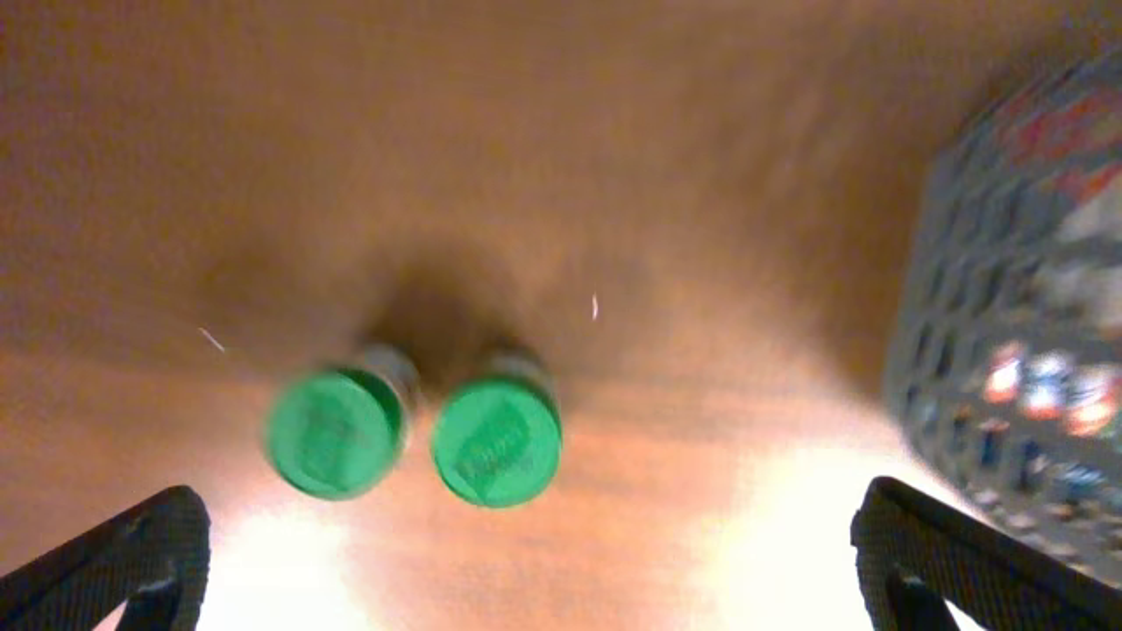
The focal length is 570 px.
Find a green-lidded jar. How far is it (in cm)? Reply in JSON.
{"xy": [497, 439], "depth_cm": 29.4}
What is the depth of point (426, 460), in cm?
38.3
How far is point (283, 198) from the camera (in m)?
0.367
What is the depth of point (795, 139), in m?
0.360
